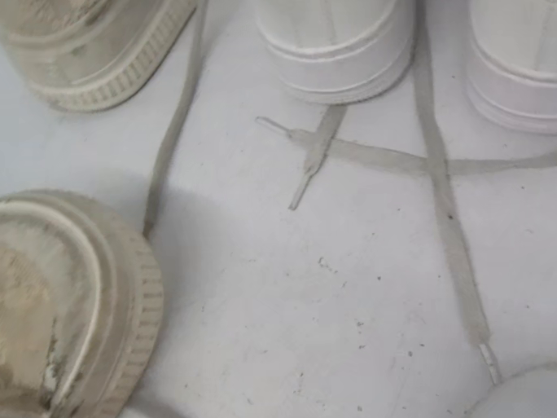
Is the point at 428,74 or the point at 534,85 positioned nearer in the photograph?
the point at 534,85

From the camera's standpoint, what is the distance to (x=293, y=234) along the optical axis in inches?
10.20

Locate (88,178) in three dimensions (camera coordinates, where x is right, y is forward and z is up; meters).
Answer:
(-0.097, 0.311, 0.012)

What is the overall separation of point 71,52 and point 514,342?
249 mm

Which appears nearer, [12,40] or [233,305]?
[233,305]

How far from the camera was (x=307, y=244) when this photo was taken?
25.4 cm

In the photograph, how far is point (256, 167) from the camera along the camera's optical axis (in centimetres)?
28.5

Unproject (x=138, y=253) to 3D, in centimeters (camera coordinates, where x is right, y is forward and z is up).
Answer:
(-5.4, 23.0, -1.8)

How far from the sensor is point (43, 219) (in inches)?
8.83

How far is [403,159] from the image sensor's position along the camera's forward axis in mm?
261

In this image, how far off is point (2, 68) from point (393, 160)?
0.251 m

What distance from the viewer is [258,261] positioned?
257 millimetres

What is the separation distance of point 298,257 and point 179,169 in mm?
83

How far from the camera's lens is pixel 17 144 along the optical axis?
33.9 cm

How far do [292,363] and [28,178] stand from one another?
7.17 inches

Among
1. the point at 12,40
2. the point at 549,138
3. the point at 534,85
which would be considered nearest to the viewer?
the point at 534,85

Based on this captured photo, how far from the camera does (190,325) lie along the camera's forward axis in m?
0.251

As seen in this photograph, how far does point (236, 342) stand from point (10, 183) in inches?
6.41

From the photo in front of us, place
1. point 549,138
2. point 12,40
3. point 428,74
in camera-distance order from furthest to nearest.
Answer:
point 12,40 → point 428,74 → point 549,138

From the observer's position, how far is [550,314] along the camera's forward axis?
20.6cm

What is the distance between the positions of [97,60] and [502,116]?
20.6 cm

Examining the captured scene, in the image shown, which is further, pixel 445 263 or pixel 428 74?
pixel 428 74

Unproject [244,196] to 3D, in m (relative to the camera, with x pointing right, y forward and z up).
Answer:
(-0.015, 0.278, 0.004)
